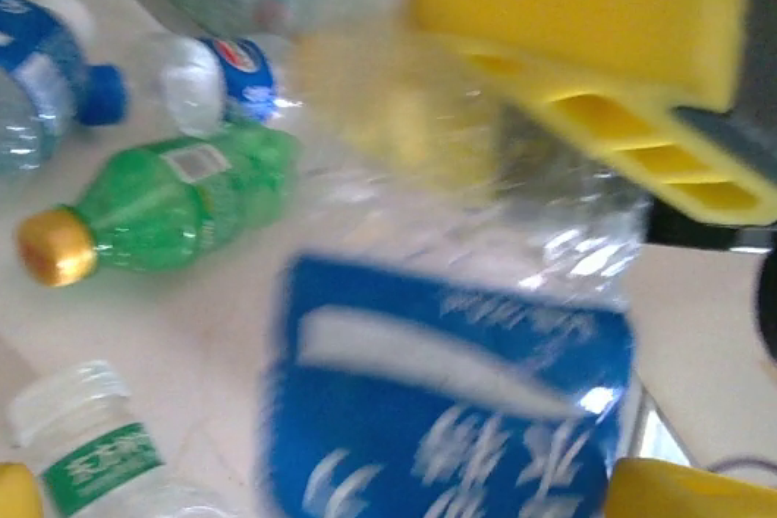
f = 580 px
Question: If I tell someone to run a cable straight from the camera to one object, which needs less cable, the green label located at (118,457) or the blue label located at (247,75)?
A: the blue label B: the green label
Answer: B

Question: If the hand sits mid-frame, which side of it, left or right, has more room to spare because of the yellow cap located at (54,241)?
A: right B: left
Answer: A

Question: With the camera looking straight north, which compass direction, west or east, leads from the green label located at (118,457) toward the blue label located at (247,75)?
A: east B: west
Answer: A

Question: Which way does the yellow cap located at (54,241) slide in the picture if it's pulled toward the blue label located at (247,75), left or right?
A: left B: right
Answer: B

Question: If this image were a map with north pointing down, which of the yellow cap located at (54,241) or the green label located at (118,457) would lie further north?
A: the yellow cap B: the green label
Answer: B

